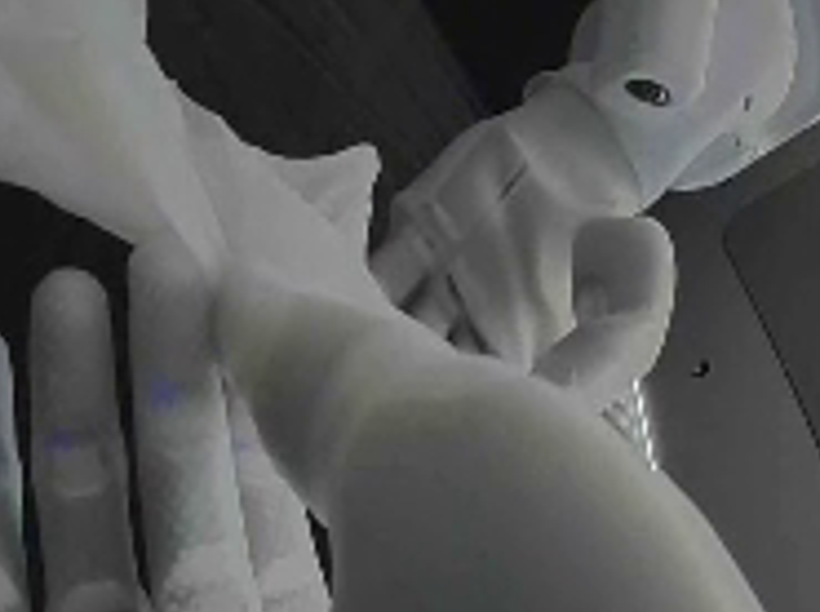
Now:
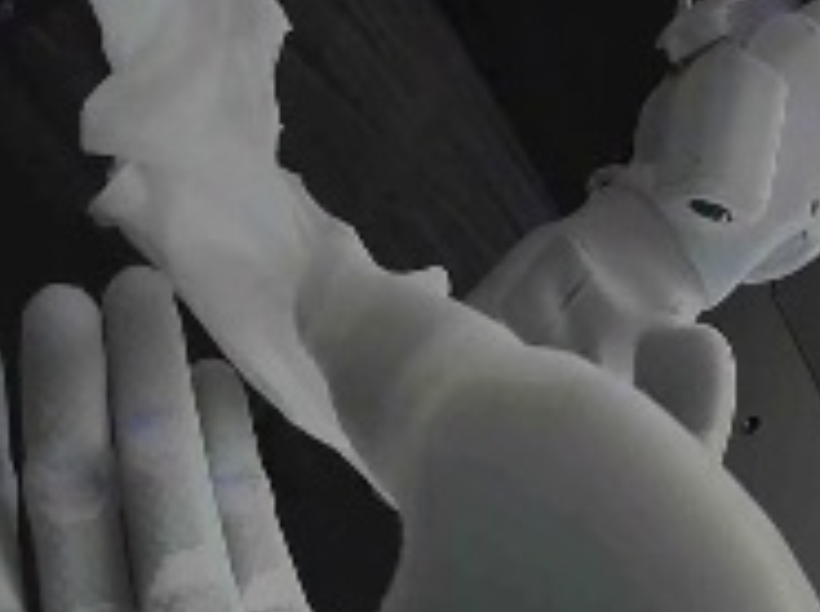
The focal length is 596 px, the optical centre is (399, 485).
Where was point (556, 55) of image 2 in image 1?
[508, 0]
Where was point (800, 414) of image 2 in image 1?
[748, 356]
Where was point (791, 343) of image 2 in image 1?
[736, 282]
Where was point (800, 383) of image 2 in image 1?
[748, 326]
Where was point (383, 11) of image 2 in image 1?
out of view
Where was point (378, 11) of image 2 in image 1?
out of view
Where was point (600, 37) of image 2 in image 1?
out of view
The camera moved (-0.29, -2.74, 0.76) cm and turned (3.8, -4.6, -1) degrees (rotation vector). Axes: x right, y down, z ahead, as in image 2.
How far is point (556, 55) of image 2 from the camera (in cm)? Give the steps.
Match in image 1: (508, 0)
Lens distortion: too large to triangulate
Estimated depth ≈ 231.9 cm
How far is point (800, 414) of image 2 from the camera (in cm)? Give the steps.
Match in image 1: (748, 356)
Lens distortion: too large to triangulate
Estimated depth ≈ 180.3 cm
